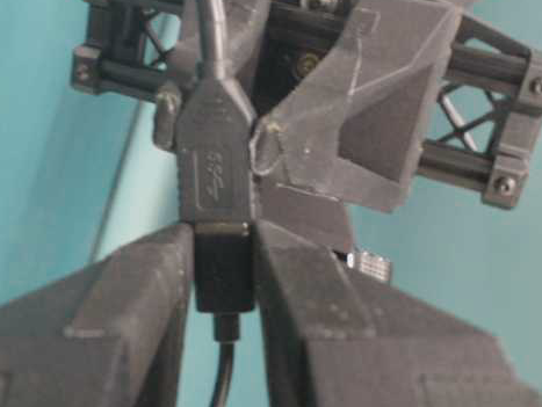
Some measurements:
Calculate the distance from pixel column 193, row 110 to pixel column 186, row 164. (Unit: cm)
1.0cm
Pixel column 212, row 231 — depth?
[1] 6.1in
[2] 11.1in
[1]
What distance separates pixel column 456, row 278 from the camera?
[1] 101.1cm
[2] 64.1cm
[2]
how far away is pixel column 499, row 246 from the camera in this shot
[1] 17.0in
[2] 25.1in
[2]
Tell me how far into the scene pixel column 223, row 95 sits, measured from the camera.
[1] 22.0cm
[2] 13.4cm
[2]
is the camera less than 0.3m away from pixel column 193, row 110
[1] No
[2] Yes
[2]
